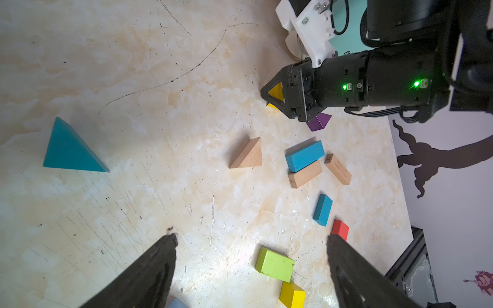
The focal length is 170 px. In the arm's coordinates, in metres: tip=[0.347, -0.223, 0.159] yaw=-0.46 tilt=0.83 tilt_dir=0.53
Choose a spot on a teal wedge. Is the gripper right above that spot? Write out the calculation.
Teal wedge: at (69, 149)
Where the gripper would land: (189, 210)
Offset right in the image ≈ -0.109 m
Offset up in the image ≈ 0.059 m
Image right, in the arm's axes = (cos(yaw), sin(yaw)) = (cos(-0.46), sin(-0.46)) = (0.896, -0.444)
Image up, in the arm's axes = (-sin(yaw), cos(yaw)) = (0.444, 0.896)
Move = offset right × image right + offset up × image up = -0.109 × (0.896, -0.444) + 0.059 × (0.444, 0.896) = (-0.071, 0.101) m
Target = tip + move = (0.347, -0.223) + (-0.071, 0.101) = (0.276, -0.122) m
Length of the move = √((-0.071)² + 0.101²) = 0.123 m
Lined up (within 0.02 m)? 0.123 ≥ 0.02, so no
